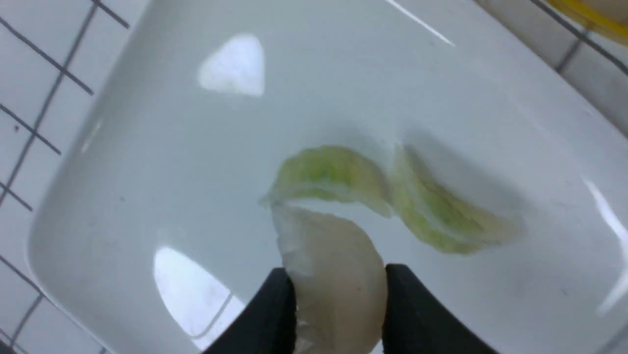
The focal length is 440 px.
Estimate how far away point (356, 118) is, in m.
0.206
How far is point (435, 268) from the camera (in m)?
0.215
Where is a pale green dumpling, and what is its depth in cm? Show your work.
Location: (327, 173)
Edge pixels: (278, 172), (387, 184)
Span in the image = sqrt((387 - 278)**2 + (184 - 172)**2) = 110 px
Actual span ~ 5.3 cm
Depth = focal length * actual span / span in the image = 440 * 5.3 / 110 = 21.2 cm
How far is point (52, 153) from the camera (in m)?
0.238
